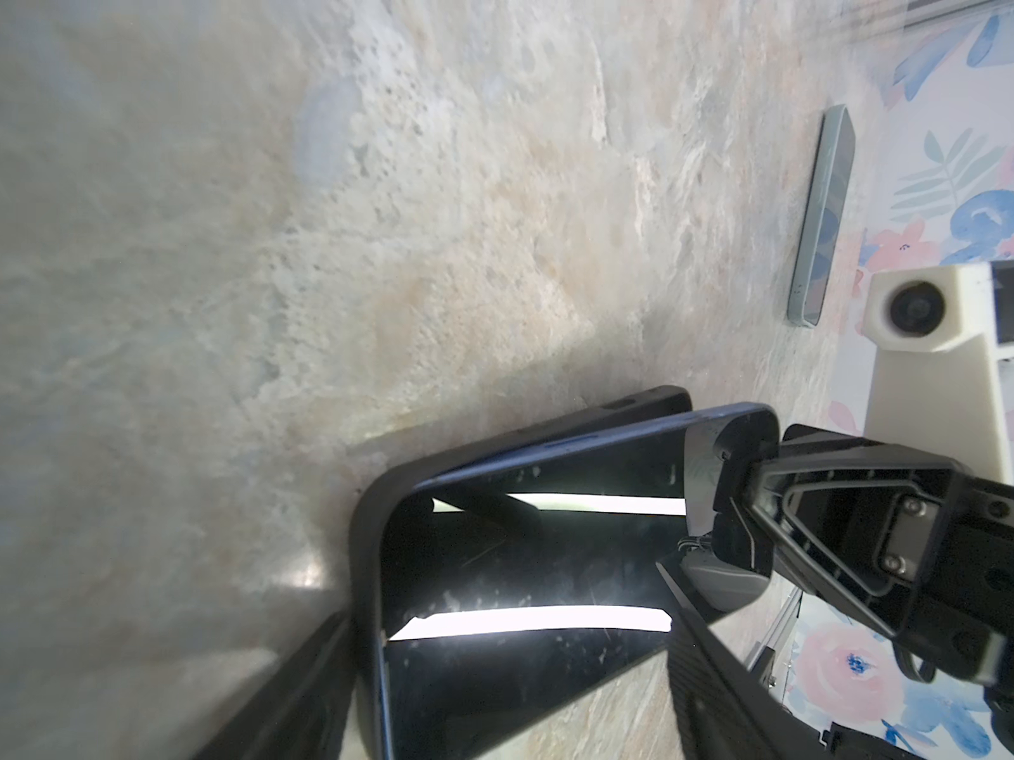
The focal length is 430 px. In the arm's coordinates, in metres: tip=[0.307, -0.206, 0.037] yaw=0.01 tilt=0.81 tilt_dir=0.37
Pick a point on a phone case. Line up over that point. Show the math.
Phone case: at (363, 593)
Where the gripper would land: (472, 608)
Error right in the image ≈ -0.023 m
Error up in the image ≈ 0.012 m
Image right, in the arm's axes = (cos(yaw), sin(yaw)) = (cos(0.01), sin(0.01)) = (1.000, 0.010)
Image up, in the arm's axes = (-sin(yaw), cos(yaw)) = (-0.010, 1.000)
Move = error right * image right + error up * image up = -0.023 * (1.000, 0.010) + 0.012 * (-0.010, 1.000) = (-0.023, 0.012) m
Target = tip + move = (0.307, -0.206) + (-0.023, 0.012) = (0.284, -0.194) m
Length of the move = sqrt((-0.023)^2 + 0.012^2) = 0.026 m
Lined up before the move (within 0.02 m)? 0.026 >= 0.02, so no
